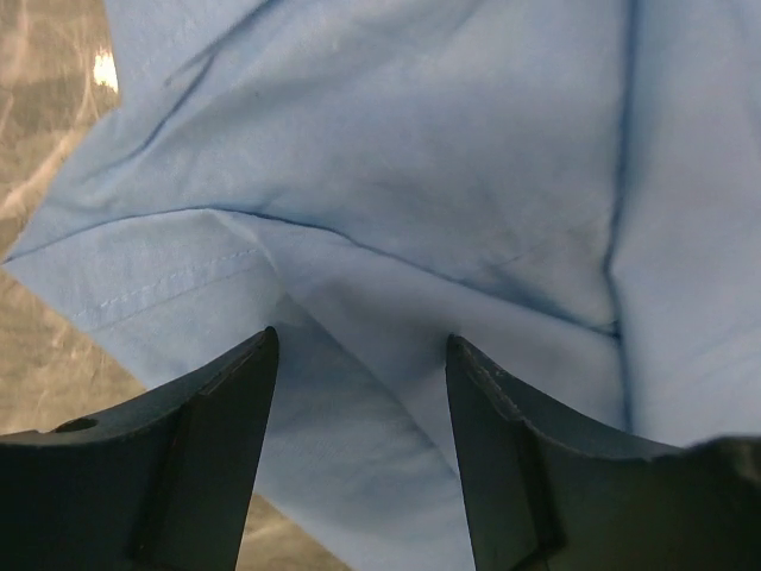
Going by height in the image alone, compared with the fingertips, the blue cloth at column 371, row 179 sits higher.
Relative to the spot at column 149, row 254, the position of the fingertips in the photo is lower.
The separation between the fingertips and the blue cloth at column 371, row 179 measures 52 millimetres.
